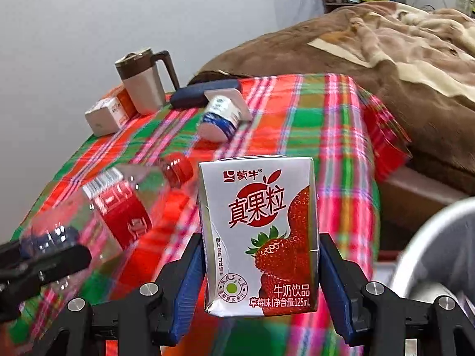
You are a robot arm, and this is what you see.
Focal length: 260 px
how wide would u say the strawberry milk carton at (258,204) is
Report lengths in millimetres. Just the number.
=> 48
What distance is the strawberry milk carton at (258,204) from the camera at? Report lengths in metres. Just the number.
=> 0.105
